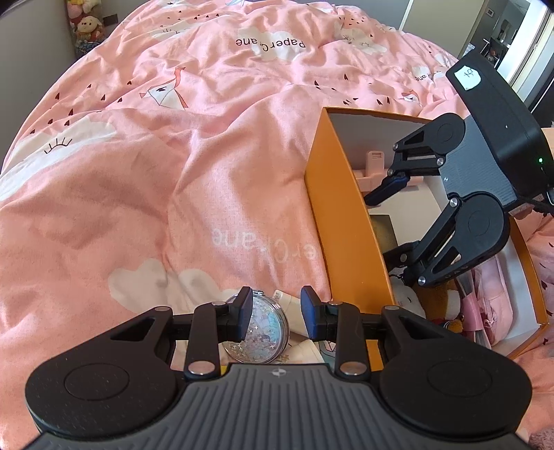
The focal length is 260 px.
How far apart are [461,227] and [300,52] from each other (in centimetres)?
52.9

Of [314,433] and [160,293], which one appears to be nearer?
[314,433]

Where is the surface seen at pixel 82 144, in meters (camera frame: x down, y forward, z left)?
(-0.102, 0.227, 0.230)

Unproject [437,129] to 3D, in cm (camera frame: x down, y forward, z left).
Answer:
(-8.8, 18.0, -13.8)

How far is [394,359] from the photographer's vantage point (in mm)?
60

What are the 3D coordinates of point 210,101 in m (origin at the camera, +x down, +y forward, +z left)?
(-0.198, 0.350, 0.103)

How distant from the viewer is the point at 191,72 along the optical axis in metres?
0.39

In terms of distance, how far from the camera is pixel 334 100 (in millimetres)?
369

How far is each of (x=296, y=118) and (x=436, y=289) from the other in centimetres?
28.0

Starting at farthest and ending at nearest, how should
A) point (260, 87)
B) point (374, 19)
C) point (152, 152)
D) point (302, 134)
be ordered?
1. point (374, 19)
2. point (260, 87)
3. point (302, 134)
4. point (152, 152)

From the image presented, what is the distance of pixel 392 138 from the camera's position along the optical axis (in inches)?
11.65

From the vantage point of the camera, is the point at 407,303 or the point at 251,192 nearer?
the point at 407,303

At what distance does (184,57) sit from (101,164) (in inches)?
13.89

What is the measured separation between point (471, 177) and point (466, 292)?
0.443 ft

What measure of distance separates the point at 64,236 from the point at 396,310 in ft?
0.86

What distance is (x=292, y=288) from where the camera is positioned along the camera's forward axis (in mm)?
259

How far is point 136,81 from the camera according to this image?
1.270 feet

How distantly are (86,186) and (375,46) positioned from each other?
2.858ft

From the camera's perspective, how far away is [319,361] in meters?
0.22

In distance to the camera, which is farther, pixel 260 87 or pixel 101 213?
pixel 260 87

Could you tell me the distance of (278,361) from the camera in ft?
0.73

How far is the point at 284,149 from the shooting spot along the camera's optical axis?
1.078 feet

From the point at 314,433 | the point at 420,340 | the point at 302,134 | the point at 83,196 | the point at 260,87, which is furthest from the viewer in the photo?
the point at 260,87
